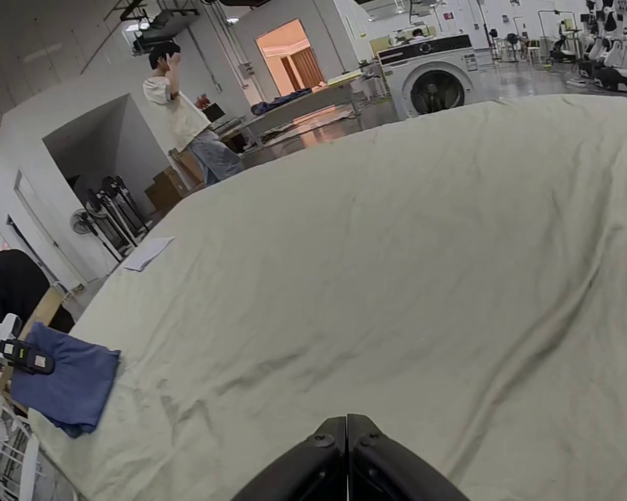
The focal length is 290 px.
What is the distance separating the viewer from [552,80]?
3310mm

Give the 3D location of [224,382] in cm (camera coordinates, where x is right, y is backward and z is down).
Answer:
(-10.9, -31.1, 15.2)

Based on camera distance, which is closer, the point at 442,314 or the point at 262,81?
the point at 442,314

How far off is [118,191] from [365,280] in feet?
15.161

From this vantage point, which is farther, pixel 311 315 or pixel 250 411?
pixel 311 315

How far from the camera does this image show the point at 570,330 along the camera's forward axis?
179 mm

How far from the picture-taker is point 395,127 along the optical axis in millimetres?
859

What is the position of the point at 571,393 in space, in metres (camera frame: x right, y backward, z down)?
(0.196, -0.142, 0.103)

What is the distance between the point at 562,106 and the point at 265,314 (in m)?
0.949

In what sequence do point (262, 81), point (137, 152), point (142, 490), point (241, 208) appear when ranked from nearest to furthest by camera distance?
point (142, 490), point (241, 208), point (137, 152), point (262, 81)

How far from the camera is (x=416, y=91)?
1.649m

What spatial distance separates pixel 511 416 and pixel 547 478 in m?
0.059

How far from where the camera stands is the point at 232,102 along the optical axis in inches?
239.49

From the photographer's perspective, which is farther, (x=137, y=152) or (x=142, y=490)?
(x=137, y=152)

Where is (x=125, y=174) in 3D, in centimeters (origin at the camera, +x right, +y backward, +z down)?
(-401.3, -535.6, -172.3)

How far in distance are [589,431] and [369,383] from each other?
0.195m

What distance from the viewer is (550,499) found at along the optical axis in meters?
0.095

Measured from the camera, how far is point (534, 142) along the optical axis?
45.5 cm

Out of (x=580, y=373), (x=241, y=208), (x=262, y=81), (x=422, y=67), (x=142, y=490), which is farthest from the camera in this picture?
(x=262, y=81)

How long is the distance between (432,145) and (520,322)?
19.97 inches

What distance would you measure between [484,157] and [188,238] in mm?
761

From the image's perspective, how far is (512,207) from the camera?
333 mm

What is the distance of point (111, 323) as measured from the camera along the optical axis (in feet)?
1.977
